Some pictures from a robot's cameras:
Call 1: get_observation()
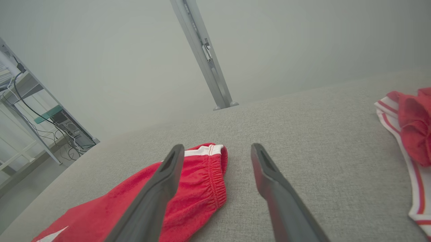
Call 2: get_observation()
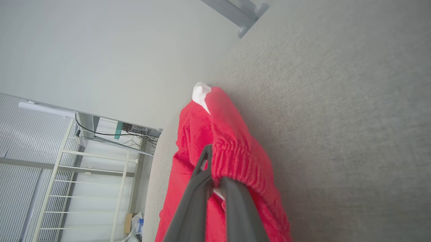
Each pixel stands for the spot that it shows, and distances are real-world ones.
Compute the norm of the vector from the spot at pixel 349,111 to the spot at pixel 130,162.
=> Roughly 2233 millimetres
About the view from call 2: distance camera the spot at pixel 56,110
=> Roughly 1002 millimetres
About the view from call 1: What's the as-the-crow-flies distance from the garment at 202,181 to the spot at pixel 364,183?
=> Roughly 156 millimetres
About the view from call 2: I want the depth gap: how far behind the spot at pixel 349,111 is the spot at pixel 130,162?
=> Roughly 1873 millimetres
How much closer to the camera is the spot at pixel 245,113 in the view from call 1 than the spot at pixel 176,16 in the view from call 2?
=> 149 millimetres
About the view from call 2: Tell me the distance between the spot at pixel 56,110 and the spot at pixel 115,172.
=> Roughly 1137 millimetres
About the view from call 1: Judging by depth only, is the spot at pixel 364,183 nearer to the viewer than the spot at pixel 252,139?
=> Yes
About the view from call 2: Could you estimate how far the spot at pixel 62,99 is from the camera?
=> Roughly 830 millimetres
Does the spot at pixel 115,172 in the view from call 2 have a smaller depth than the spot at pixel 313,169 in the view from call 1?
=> No
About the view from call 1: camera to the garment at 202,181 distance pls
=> Roughly 180 millimetres
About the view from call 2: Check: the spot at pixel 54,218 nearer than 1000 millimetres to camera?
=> No
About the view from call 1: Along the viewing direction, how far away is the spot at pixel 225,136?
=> Roughly 299 millimetres
